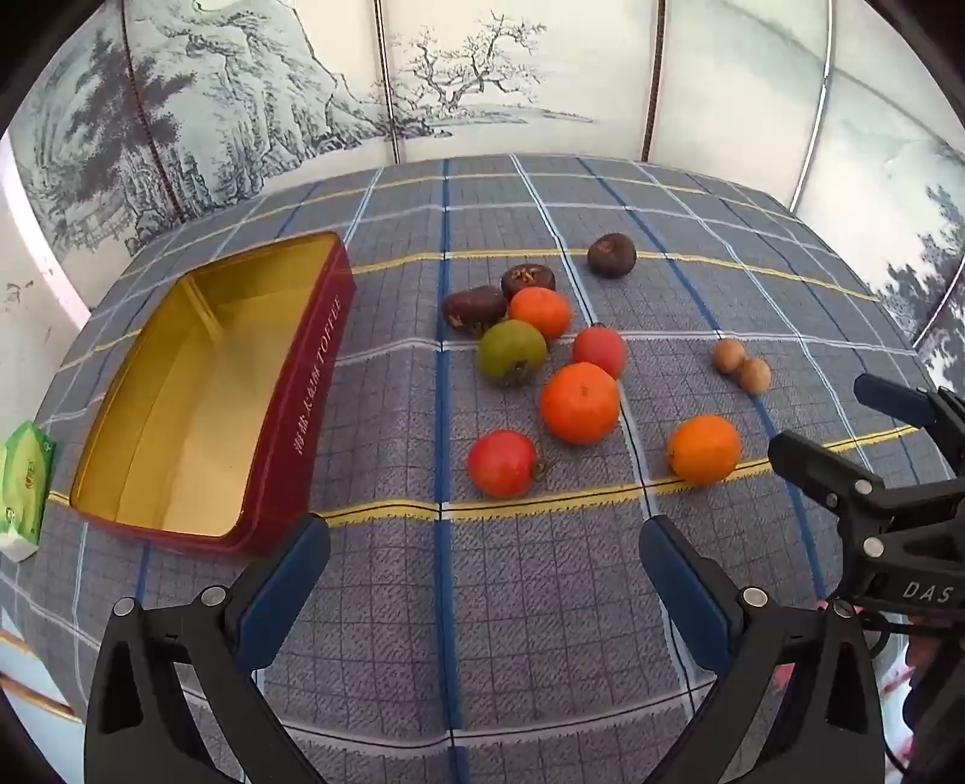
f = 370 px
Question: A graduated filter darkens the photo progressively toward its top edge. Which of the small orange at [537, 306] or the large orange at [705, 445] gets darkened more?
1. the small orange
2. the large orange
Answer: 1

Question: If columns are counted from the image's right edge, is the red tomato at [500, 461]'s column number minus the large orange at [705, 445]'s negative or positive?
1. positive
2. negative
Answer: 1

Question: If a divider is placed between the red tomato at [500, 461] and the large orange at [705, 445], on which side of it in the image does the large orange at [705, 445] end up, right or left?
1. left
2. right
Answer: 2

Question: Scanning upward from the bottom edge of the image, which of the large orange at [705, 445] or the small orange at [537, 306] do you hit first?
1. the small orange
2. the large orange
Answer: 2

